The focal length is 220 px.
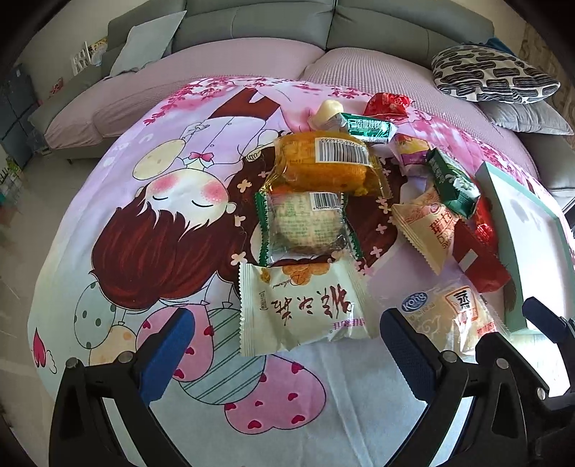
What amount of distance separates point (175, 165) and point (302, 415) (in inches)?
9.81

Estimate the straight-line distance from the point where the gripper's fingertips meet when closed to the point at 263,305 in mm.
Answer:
18

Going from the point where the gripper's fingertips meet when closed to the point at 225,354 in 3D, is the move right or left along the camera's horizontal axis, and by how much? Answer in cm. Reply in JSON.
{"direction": "left", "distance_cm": 4.1}

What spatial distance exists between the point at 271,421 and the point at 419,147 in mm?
284

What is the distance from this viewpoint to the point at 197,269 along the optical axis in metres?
0.16

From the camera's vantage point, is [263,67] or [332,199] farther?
[263,67]

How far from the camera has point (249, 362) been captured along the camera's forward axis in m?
0.13

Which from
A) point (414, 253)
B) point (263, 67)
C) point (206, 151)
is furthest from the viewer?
point (263, 67)

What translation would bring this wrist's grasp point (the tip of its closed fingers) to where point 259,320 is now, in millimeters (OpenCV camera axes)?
(-17, 13, 6)

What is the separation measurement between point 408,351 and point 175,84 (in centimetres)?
66.8

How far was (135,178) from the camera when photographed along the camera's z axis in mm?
195

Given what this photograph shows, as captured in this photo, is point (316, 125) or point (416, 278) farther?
point (316, 125)

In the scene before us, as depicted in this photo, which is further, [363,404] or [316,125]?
[316,125]

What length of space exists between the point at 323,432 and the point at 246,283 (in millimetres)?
120

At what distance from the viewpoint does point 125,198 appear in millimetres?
186

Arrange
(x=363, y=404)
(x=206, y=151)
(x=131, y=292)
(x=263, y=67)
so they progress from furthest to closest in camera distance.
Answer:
(x=263, y=67), (x=206, y=151), (x=131, y=292), (x=363, y=404)

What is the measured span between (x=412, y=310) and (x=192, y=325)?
132 mm

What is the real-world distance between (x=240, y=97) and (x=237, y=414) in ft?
1.23

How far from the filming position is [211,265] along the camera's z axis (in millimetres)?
163

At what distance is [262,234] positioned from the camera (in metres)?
0.18

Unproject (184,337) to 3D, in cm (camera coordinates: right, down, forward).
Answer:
(-5.0, 4.4, 9.4)

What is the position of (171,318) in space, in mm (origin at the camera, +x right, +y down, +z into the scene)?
(-56, 34, 92)

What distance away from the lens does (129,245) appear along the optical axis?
0.16m

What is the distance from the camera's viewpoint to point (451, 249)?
0.14 meters

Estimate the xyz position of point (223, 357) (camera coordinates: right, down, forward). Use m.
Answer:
(-0.043, 0.074, 0.132)

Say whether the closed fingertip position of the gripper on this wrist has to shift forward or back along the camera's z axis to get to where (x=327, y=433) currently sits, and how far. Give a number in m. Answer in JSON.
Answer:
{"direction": "back", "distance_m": 0.022}

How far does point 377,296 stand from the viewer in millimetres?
154
